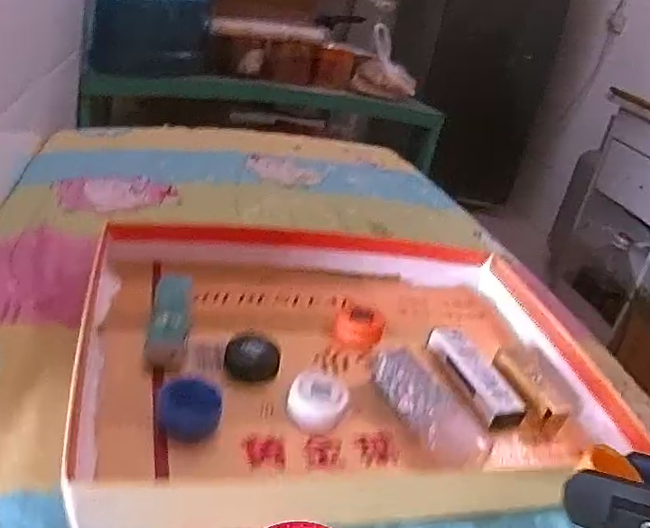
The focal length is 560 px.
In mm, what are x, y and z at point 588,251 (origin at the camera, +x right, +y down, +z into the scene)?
(838, -82, 1665)

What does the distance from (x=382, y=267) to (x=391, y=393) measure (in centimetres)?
15.2

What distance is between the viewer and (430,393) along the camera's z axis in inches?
10.82

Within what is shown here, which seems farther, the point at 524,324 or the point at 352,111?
the point at 352,111

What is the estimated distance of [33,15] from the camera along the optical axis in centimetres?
53.8

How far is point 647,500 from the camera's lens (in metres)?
0.135

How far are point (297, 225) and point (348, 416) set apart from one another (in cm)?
24.9

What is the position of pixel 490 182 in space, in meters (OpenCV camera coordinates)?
(0.760, -0.407, 2.522)

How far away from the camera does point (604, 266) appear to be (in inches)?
64.12

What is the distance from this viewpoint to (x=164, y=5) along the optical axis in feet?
3.541

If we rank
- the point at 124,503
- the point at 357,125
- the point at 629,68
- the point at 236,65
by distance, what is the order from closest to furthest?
1. the point at 124,503
2. the point at 236,65
3. the point at 629,68
4. the point at 357,125

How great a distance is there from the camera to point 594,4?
7.076 ft

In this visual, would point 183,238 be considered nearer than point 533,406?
No

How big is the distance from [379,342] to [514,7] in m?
2.244

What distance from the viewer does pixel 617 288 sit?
157.0cm

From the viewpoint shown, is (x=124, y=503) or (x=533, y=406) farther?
(x=533, y=406)

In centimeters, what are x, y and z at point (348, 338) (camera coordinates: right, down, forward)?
(1.4, 4.5, 33.4)

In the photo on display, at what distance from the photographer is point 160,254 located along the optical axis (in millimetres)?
377

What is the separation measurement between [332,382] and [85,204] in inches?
12.26

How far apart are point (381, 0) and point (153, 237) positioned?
83.26 inches

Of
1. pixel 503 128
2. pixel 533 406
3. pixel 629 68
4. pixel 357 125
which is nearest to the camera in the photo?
pixel 533 406

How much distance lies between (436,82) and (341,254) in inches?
78.57

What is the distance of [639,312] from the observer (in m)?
1.364
